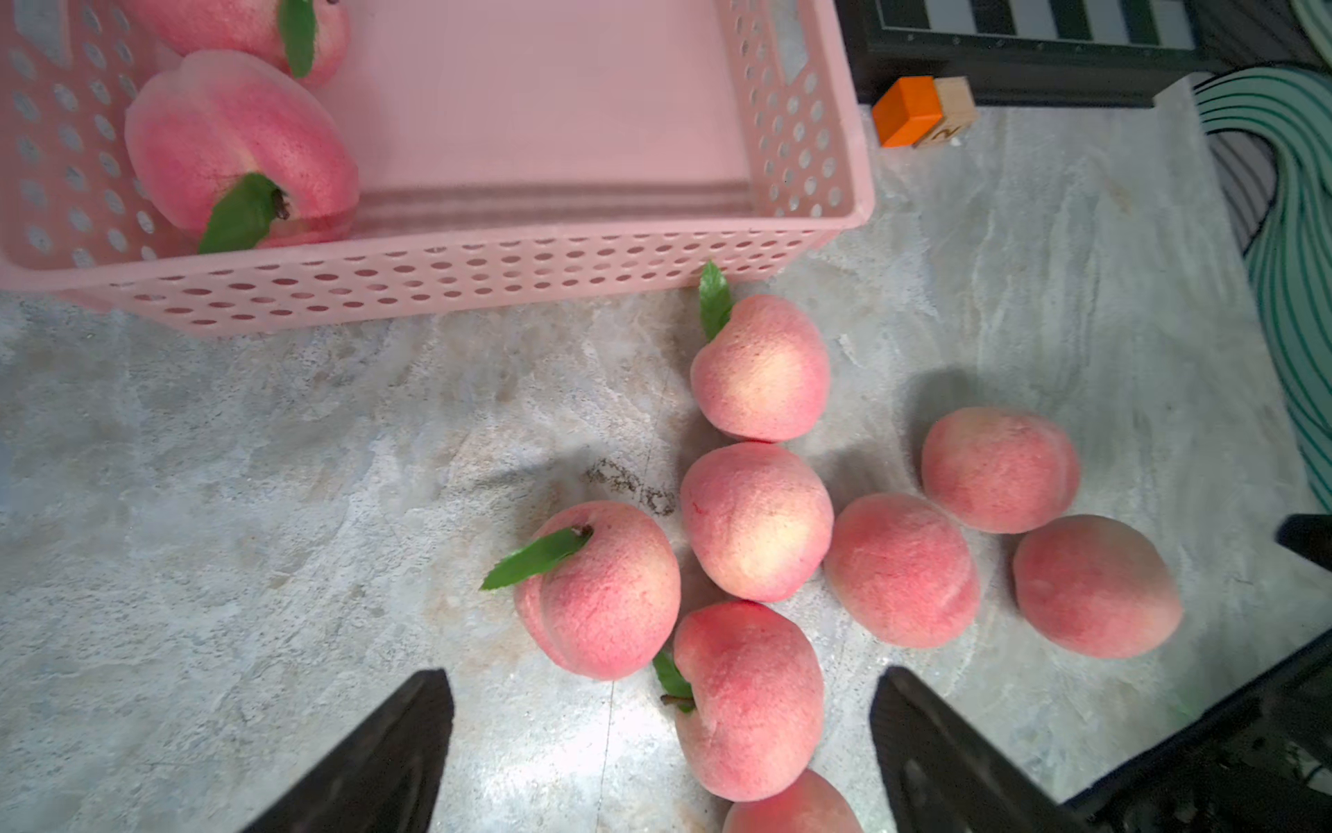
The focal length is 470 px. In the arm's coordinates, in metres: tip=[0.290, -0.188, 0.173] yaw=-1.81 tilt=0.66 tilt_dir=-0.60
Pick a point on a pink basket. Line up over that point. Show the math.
Pink basket: at (585, 146)
Spot straight below the gripper: (596, 593)
Offset right in the image ≈ -0.001 m
Offset up in the image ≈ 0.230 m
Image right, in the arm's axes = (cos(yaw), sin(yaw)) = (cos(-1.81), sin(-1.81)) = (-0.237, -0.972)
Image up, in the arm's axes = (-sin(yaw), cos(yaw)) = (0.972, -0.237)
Move = offset right × image right + offset up × image up = -0.001 × (-0.237, -0.972) + 0.230 × (0.972, -0.237) = (0.224, -0.054) m
New position = tip + move = (0.290, -0.188) + (0.224, -0.054) = (0.514, -0.242) m
Length of the move = √(0.224² + (-0.054)²) = 0.230 m
Already lined up (within 0.02 m)? 0.230 ≥ 0.02, so no
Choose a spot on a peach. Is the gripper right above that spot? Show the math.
Peach: at (1098, 597)
Spot straight below the gripper: (596, 593)
Offset right in the image ≈ 0.303 m
Offset up in the image ≈ -0.023 m
Image right, in the arm's axes = (cos(yaw), sin(yaw)) = (cos(-1.81), sin(-1.81)) = (-0.237, -0.972)
Image up, in the arm's axes = (-sin(yaw), cos(yaw)) = (0.972, -0.237)
Move = offset right × image right + offset up × image up = 0.303 × (-0.237, -0.972) + (-0.023) × (0.972, -0.237) = (-0.094, -0.289) m
New position = tip + move = (0.290, -0.188) + (-0.094, -0.289) = (0.196, -0.477) m
Length of the move = √((-0.094)² + (-0.289)²) = 0.304 m
Lined up (within 0.02 m)? 0.304 ≥ 0.02, so no
